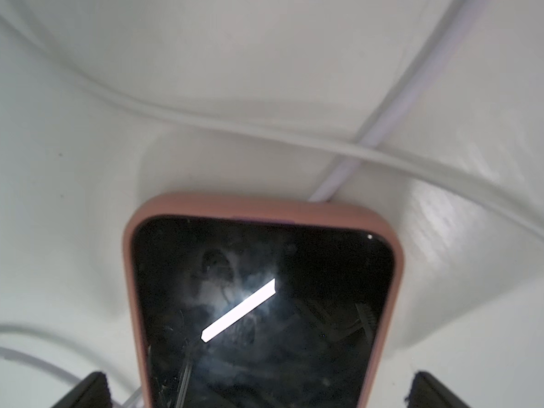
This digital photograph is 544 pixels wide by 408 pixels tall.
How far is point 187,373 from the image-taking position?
0.100 m

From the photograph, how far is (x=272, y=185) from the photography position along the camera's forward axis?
89 mm

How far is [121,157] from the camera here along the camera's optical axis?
0.087 m

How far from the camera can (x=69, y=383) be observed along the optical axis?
0.123 metres

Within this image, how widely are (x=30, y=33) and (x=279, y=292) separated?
0.091 meters

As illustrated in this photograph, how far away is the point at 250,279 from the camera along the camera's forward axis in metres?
0.086

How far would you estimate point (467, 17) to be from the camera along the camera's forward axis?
0.072 metres

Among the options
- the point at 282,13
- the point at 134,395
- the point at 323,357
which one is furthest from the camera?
the point at 134,395

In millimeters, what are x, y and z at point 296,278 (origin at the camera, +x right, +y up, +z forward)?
(7, -19, 85)

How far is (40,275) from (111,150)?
54mm

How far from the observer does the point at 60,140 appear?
0.283 ft

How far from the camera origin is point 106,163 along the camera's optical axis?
0.290 ft

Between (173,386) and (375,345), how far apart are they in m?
0.068

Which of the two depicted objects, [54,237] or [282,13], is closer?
[282,13]

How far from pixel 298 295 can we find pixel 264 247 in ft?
0.057

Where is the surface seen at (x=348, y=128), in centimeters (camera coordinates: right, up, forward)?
(2.0, 1.8, 8.2)

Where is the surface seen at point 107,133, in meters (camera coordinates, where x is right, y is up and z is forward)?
(-0.046, 0.018, 0.085)

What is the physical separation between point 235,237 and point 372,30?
2.23 inches

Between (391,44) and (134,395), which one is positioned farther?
(134,395)

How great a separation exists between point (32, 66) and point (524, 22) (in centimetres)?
11.9

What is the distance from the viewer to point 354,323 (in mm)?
90

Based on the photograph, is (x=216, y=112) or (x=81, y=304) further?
(x=81, y=304)

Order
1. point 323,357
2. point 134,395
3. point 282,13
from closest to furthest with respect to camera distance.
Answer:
point 282,13, point 323,357, point 134,395
